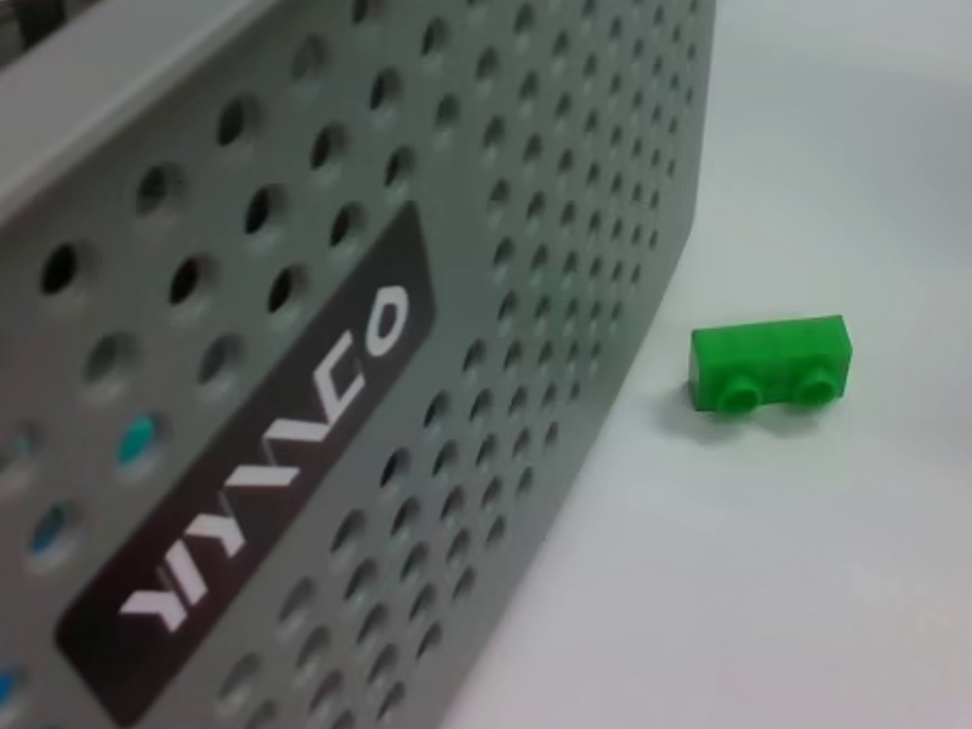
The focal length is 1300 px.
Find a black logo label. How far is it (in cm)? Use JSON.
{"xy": [160, 595], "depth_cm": 12.3}
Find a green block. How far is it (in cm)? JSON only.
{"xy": [789, 363], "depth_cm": 26.1}
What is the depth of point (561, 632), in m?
0.234
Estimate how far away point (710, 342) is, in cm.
26.3
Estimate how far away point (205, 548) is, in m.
0.127
